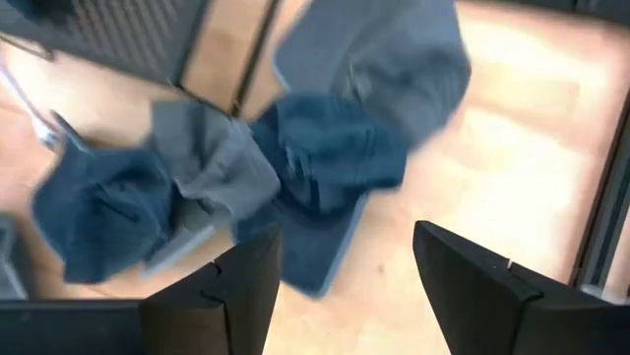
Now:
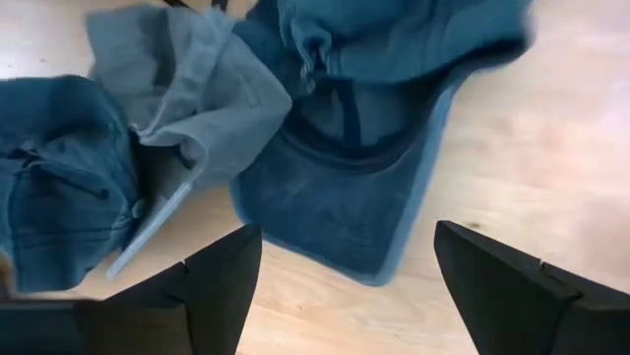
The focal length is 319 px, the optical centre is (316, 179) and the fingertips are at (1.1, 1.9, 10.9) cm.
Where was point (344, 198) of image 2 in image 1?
[303, 242]
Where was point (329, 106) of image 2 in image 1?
[302, 186]
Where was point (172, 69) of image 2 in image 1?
[203, 146]
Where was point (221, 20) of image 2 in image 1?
[244, 128]
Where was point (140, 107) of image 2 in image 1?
[180, 167]
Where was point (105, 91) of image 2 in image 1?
[159, 154]
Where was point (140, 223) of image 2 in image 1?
[166, 244]
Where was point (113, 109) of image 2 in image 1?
[162, 166]
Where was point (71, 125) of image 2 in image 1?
[130, 173]
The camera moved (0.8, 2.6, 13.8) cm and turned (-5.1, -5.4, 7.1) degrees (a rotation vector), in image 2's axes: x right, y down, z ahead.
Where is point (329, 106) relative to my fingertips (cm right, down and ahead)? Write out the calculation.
Same point in image 1: (302, 186)
Lens distortion: small
Without the rotation = (302, 186) rotated by (5.1, 5.4, -7.1) degrees = (331, 157)
Parallax in y = 157 - 106 = 51 px
Pixels from centre = 157 - 179 = -22 px
Depth = (focal length × move down - pixels from centre × move ahead) / parallax = (319 × 2.6 - (-22) × 13.8) / 51 = (829.4 - (-303.6)) / 51 = 1133 / 51 = 22.2 cm
Right of the camera = (x - centre x) × depth / focal length = (329 - 316) × 22.2 / 319 = 0.9 cm
Down from the camera = (y - centre y) × depth / focal length = (106 - 179) × 22.2 / 319 = -5.1 cm
From the fingertips = (right, down, depth) - fingertips = (0.9, -5.1, 22.2) - (1.1, 1.9, 10.9) = (-0.2, -7.0, 11.3) cm
If I closed now, would that point be between the fingertips? no
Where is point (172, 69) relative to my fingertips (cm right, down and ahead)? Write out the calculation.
Same point in image 1: (203, 146)
Lens distortion: small
Without the rotation = (203, 146) rotated by (5.1, 5.4, -7.1) degrees = (230, 131)
Parallax in y = 131 - 69 = 62 px
Pixels from centre = 131 - 179 = -48 px
Depth = (focal length × move down - pixels from centre × move ahead) / parallax = (319 × 2.6 - (-48) × 13.8) / 62 = (829.4 - (-662.4)) / 62 = 1491.8 / 62 = 24.1 cm
Right of the camera = (x - centre x) × depth / focal length = (172 - 316) × 24.1 / 319 = -10.9 cm
Down from the camera = (y - centre y) × depth / focal length = (69 - 179) × 24.1 / 319 = -8.3 cm
From the fingertips = (right, down, depth) - fingertips = (-10.9, -8.3, 24.1) - (1.1, 1.9, 10.9) = (-12.0, -10.2, 13.2) cm
If I closed now, would that point be between the fingertips? no
